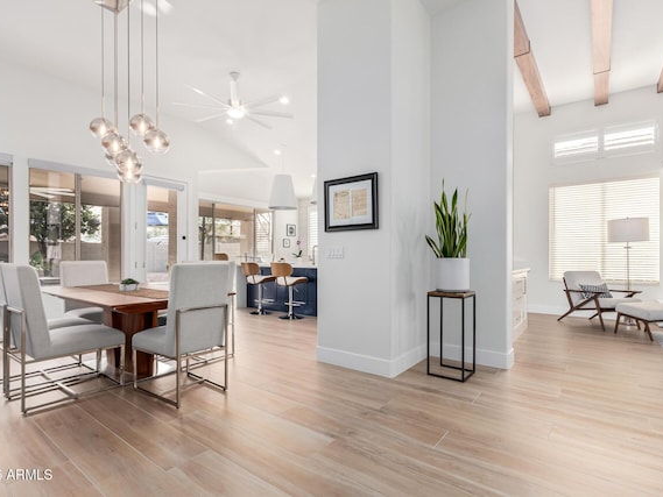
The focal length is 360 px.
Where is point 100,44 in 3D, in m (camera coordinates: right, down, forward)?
(-2.82, -2.50, 4.52)

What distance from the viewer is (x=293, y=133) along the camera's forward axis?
7106 mm

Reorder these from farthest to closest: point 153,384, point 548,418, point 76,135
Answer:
point 76,135 → point 153,384 → point 548,418

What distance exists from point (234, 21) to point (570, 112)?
5213 millimetres

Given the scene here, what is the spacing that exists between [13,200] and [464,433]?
19.0 ft

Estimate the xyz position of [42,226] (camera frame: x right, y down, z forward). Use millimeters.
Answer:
(-3960, -304, 5094)

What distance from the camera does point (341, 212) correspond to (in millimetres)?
3264

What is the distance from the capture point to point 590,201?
18.3 ft

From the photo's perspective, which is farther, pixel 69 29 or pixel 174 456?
pixel 69 29

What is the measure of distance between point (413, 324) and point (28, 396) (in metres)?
2.98

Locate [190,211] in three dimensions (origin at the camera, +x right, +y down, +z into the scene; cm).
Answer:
(-264, -70, 688)

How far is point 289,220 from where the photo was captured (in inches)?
418

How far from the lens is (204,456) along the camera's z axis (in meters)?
1.83

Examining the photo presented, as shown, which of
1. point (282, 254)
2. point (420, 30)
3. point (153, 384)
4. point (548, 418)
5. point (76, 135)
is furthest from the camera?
point (282, 254)

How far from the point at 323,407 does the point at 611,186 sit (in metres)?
5.64

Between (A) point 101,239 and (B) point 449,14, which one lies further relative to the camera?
(A) point 101,239

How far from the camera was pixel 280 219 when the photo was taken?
1037cm

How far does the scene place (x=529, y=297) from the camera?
6086 mm

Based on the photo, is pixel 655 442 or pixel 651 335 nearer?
pixel 655 442

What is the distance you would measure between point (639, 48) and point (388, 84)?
3.74 m

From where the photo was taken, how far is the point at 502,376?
2.93 m

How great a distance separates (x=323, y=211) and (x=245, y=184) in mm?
6202

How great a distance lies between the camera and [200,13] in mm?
3922
